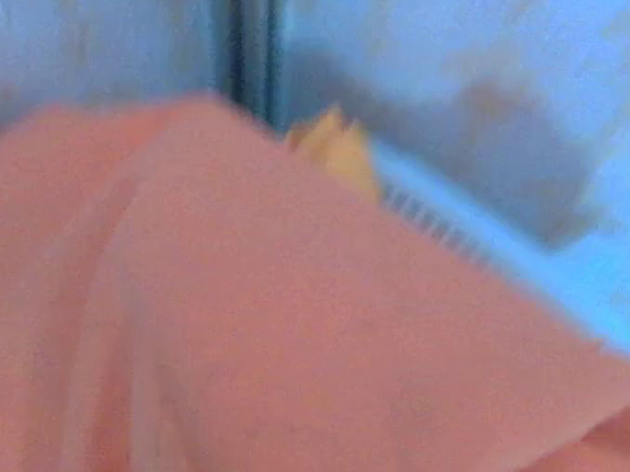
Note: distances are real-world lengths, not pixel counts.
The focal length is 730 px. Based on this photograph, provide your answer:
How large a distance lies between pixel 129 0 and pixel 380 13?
0.140 metres

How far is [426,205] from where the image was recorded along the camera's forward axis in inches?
17.29

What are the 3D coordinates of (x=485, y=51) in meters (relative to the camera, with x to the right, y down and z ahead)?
(0.090, -0.097, 0.400)

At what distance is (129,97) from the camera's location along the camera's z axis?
1.289 ft

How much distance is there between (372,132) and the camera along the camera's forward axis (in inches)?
19.25

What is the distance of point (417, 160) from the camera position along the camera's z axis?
1.584ft

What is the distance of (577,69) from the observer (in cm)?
38.0

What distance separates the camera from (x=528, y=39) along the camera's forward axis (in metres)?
0.382

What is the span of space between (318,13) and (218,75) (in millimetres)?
73

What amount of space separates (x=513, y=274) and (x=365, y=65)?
0.152 meters

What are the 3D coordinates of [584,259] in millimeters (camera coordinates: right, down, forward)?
(170, 15, 469)

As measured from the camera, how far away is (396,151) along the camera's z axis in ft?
1.556

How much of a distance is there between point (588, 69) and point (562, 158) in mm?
62

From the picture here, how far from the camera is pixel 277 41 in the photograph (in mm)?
467

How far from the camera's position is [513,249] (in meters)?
0.421

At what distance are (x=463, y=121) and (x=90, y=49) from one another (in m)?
0.216

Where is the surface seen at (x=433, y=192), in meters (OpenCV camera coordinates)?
(0.070, -0.025, 0.438)
